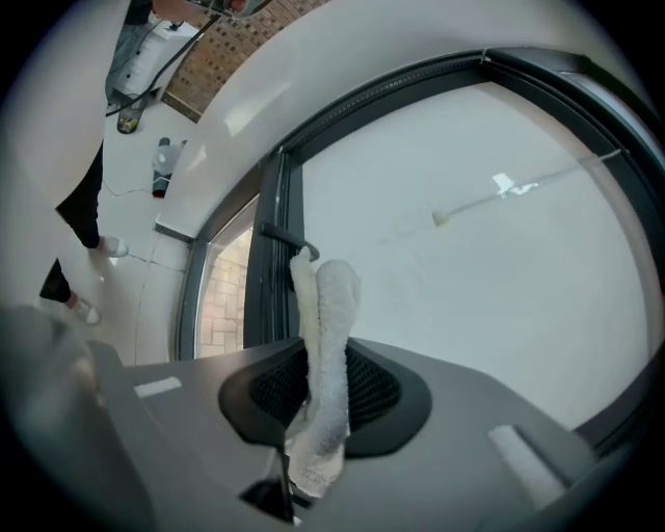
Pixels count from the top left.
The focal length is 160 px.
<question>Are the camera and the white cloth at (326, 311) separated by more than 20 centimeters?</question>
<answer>nope</answer>
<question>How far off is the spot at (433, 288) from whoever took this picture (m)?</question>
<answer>0.177 meters</answer>
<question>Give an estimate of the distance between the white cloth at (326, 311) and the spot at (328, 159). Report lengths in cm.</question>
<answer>44.0 centimeters</answer>
